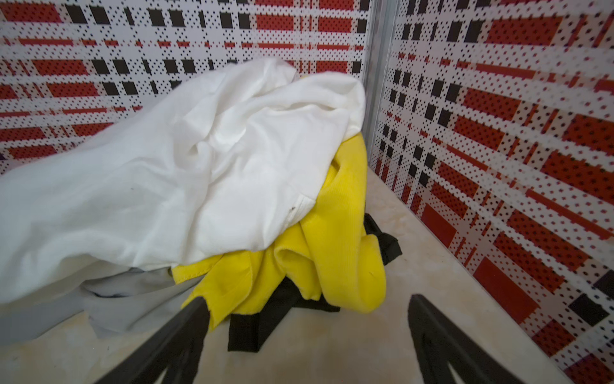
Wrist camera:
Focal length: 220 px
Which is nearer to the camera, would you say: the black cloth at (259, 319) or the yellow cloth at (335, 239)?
the yellow cloth

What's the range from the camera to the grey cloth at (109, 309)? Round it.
19 centimeters

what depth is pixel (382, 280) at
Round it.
18 centimeters

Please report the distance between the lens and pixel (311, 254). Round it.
18 centimeters

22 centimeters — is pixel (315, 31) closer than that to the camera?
nope

